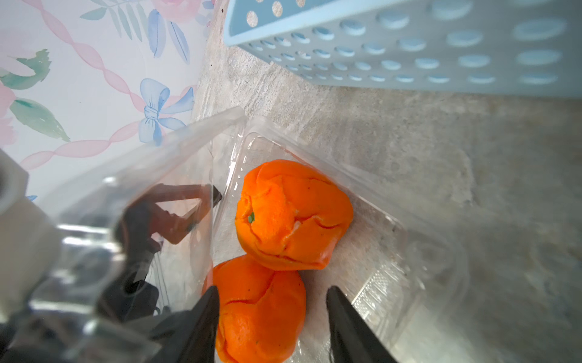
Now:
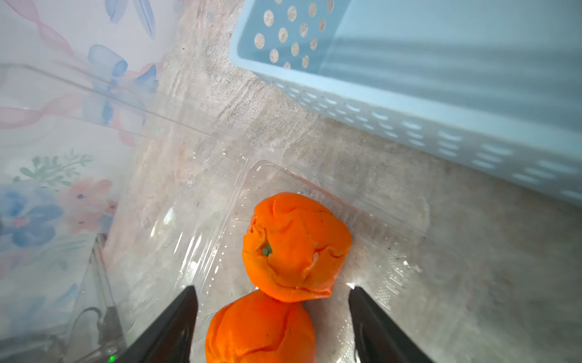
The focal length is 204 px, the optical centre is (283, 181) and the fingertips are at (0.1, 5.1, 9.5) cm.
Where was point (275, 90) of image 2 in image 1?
[286, 77]
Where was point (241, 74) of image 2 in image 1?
[257, 71]
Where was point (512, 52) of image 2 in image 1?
out of view
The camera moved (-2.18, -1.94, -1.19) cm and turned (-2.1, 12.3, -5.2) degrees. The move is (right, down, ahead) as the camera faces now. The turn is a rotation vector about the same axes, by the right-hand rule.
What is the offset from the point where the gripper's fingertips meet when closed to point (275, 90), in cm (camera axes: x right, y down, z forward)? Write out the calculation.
Match in image 1: (286, 77)
Lens distortion: small
With the camera's turn undone = (286, 77) rotated by (2.1, -12.3, 5.2) degrees = (252, 64)
Shift in y = 64 - 90 = -26 px
Pixels from centre = 64 - 181 = -117 px
Depth = (focal length * move down - pixels from centre * move ahead) / shift = (204 * (-1.94) - (-117) * (-1.19)) / (-26) = (-395.76 - 139.23) / (-26) = -534.99 / (-26) = 20.6 cm
Right of the camera ~ -0.8 cm
Down from the camera ~ -8.6 cm
Offset = (right, down, depth) - fingertips = (-0.8, -8.6, 20.6) - (0.1, 5.1, 9.5) = (-0.9, -13.7, 11.1) cm
If I closed now, would that point be between the fingertips? no
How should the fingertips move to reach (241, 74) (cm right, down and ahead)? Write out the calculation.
Match in image 1: (257, 71)
Lens distortion: small
With the camera's turn undone = (257, 71) rotated by (2.1, -12.3, 5.2) degrees = (221, 51)
Shift in y = 51 - 74 = -23 px
Pixels from centre = 51 - 181 = -130 px
Depth = (focal length * move down - pixels from centre * move ahead) / shift = (204 * (-1.94) - (-130) * (-1.19)) / (-23) = (-395.76 - 154.7) / (-23) = -550.46 / (-23) = 23.9 cm
Right of the camera ~ -4.9 cm
Down from the camera ~ -11.8 cm
Offset = (right, down, depth) - fingertips = (-4.9, -11.8, 23.9) - (0.1, 5.1, 9.5) = (-5.0, -16.9, 14.4) cm
If I closed now, would that point be between the fingertips? no
